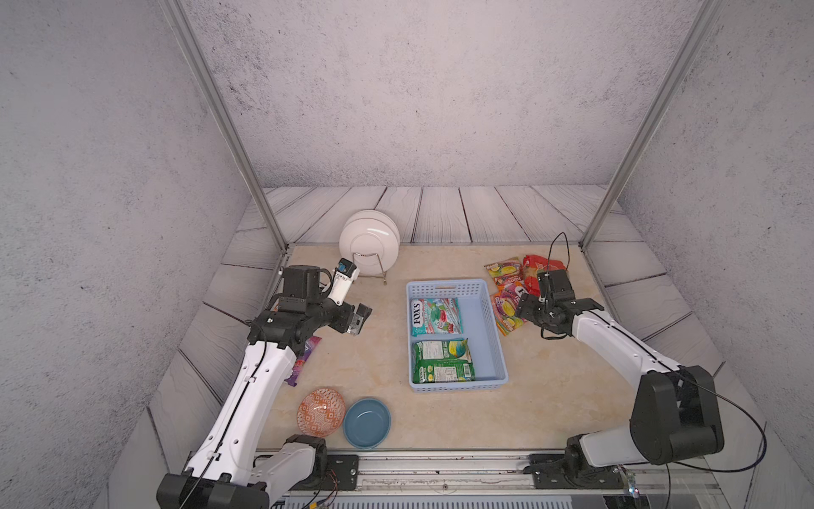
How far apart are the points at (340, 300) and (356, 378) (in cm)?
34.1
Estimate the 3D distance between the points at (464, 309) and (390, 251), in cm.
30.8
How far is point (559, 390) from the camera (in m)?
0.876
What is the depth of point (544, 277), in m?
0.726
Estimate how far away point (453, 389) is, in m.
0.853
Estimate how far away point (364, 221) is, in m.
1.032
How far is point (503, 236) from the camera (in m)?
1.255
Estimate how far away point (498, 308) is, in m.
1.035
